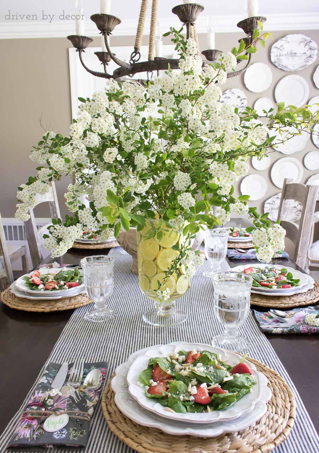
**Question:** bigger one? the white dinner plate seen at [173, 425] vs the clear goblet seen at [231, 308]
**Answer:** white dinner plate

**Question:** In this image, which is closer: the clear goblet seen at [231, 308] or the white decorative wall plate seen at [292, 90]?
**Answer:** clear goblet

**Question:** To pick up the white decorative wall plate seen at [292, 90], how wide is it across? I need it in centimeters. Number only.
**Answer:** 23

